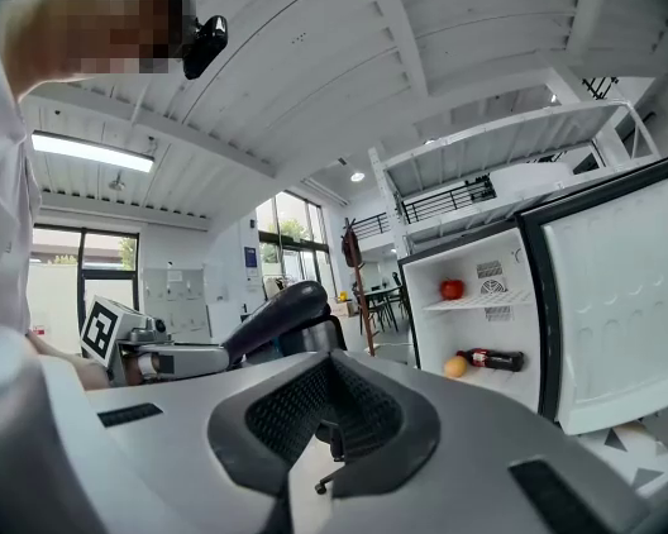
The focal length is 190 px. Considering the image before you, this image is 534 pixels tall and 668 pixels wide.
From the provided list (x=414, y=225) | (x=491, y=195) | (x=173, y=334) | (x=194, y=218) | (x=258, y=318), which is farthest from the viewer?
(x=491, y=195)

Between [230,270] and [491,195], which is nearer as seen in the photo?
[230,270]

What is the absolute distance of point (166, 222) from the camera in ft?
7.96

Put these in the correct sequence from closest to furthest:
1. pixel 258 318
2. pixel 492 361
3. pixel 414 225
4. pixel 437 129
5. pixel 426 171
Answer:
pixel 258 318 → pixel 492 361 → pixel 414 225 → pixel 426 171 → pixel 437 129

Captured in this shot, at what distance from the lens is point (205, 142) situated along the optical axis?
1.42 meters

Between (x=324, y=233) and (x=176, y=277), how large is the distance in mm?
4781

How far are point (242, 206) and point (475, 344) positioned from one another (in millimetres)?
3100

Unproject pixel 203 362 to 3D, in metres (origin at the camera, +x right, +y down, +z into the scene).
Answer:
(-0.134, 0.101, 0.165)

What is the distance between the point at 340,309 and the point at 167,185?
469.3cm

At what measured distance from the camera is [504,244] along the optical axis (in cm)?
46.6

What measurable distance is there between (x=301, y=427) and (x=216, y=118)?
2.17 meters

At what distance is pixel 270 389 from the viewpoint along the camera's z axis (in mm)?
67

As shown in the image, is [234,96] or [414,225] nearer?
[414,225]

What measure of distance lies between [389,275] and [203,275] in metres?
5.10

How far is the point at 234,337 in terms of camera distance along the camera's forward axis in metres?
0.19

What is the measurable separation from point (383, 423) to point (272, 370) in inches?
2.22

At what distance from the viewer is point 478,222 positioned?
3.742 feet

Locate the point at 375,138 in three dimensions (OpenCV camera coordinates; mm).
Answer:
(432, -1324, 1717)

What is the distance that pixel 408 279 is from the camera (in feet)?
2.02

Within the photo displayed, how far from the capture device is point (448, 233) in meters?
1.33

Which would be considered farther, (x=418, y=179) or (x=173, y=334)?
(x=173, y=334)

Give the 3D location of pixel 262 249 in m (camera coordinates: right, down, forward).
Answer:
(-1.678, -0.392, 4.309)

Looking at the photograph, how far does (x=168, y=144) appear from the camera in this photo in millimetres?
1368
